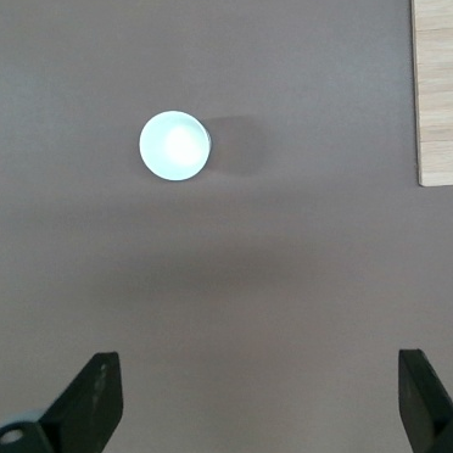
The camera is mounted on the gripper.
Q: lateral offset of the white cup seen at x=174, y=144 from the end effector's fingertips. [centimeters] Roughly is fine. 12 centimeters to the left.
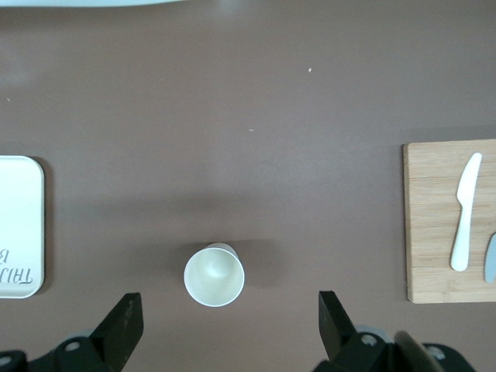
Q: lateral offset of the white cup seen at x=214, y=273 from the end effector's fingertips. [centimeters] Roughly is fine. 4 centimeters to the left.
